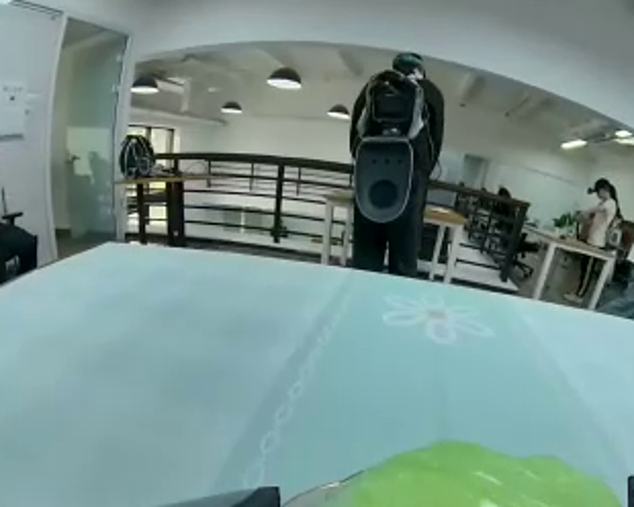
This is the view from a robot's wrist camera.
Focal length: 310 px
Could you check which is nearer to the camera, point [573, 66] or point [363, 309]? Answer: Point [363, 309] is in front.
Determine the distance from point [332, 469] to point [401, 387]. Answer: I'd say 4.2 in.
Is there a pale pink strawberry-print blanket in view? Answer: No
